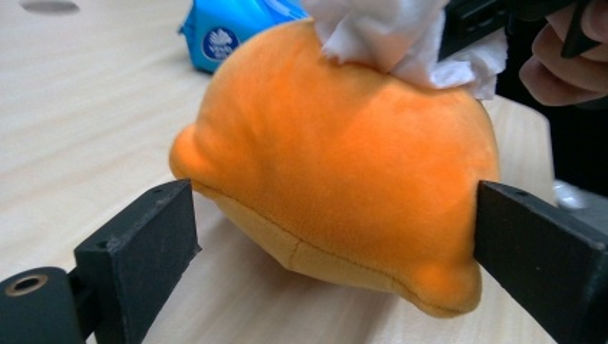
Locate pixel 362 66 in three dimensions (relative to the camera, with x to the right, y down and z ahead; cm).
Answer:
(1.6, -2.9, 8.6)

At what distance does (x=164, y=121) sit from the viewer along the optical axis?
0.737ft

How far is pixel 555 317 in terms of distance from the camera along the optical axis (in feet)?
0.218

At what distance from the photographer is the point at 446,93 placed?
0.324ft

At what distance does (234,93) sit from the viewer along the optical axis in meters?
0.093

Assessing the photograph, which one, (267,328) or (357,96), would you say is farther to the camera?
(267,328)

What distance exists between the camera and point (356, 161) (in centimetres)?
8.1

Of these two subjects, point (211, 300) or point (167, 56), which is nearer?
point (211, 300)

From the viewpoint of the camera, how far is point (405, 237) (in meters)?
0.080

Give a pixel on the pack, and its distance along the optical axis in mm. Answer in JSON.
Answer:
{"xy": [230, 26], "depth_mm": 250}

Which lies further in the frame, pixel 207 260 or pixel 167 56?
pixel 167 56

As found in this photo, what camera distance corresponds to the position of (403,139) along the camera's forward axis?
3.17 inches

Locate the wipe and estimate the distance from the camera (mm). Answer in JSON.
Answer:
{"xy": [386, 36], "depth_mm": 88}

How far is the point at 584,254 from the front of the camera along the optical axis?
60 mm

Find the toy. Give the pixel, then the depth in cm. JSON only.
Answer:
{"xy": [337, 179], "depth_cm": 8.3}

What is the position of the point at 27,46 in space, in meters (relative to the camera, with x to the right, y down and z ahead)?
(-0.238, -0.108, 0.266)

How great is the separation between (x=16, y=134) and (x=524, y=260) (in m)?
0.260

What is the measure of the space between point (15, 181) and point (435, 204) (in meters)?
0.205

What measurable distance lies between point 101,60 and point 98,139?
0.376ft

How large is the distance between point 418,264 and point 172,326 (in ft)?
0.333
